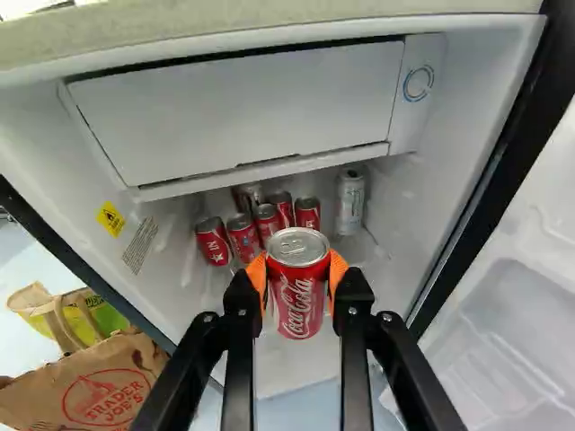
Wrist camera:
Operator: How far does the camera sit from the point at (x=475, y=102)? Tell me briefly.
Robot: Its depth is about 222 mm.
Operator: Distance of the point at (x=385, y=39) from camera < 100 mm?
Robot: no
Operator: Report the depth value at the point at (x=250, y=316). Tell me briefly.
Robot: Close to 124 mm.
Operator: Give the depth of the point at (x=186, y=104) relative to the camera. Tell me briefly.
Robot: About 209 mm.
Operator: State how much farther from the camera the point at (x=429, y=224) is than the point at (x=66, y=61). Tell me briefly.
Robot: About 210 mm.
